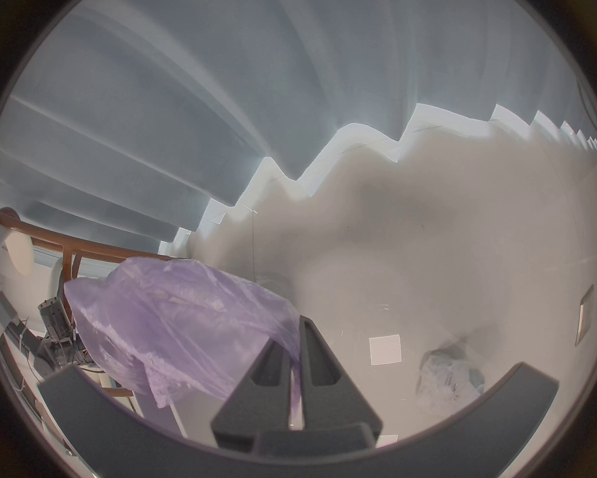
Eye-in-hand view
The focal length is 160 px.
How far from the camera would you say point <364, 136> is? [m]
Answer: About 0.315 m.
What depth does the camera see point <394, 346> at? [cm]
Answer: The depth is 20.6 cm.
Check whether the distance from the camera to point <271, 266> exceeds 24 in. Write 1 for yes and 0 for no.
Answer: 0
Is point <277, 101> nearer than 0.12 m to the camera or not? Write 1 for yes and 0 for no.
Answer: 0
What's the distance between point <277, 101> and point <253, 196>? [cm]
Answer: 26.0 cm or so.
